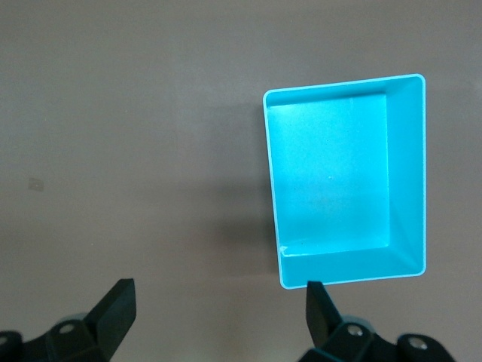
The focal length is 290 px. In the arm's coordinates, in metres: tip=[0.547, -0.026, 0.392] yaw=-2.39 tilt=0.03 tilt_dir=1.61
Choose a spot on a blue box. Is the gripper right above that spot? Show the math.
Blue box: at (347, 141)
Spot straight below the gripper: (238, 185)
Offset right in the picture ≈ 0.203 m
Offset up in the picture ≈ 0.081 m
Picture right, in the arm's axes = (cos(yaw), sin(yaw)) = (cos(-2.39), sin(-2.39)) = (-0.731, -0.683)
Picture up, in the arm's axes = (-sin(yaw), cos(yaw)) = (0.683, -0.731)
Move = offset right · picture right + offset up · picture up = 0.203 · (-0.731, -0.683) + 0.081 · (0.683, -0.731) = (-0.093, -0.198) m
New position = tip + move = (0.547, -0.026) + (-0.093, -0.198) = (0.454, -0.224) m
Distance to move = √((-0.093)² + (-0.198)²) = 0.219 m
Lined up (within 0.02 m)? 0.219 ≥ 0.02, so no
